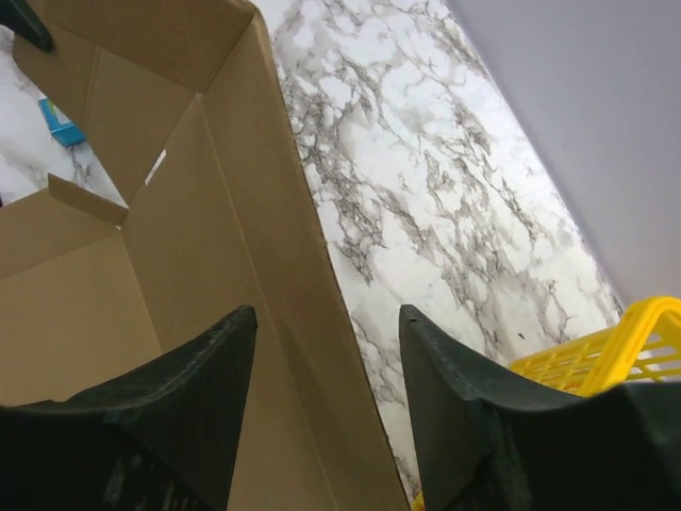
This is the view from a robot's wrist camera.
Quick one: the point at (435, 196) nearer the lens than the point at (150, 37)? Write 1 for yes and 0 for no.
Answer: 0
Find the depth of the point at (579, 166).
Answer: About 58.4 cm
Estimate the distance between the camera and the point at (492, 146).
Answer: About 62.9 cm
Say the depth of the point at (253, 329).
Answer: About 14.2 cm
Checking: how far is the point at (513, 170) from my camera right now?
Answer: About 62.2 cm
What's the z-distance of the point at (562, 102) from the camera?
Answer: About 57.1 cm
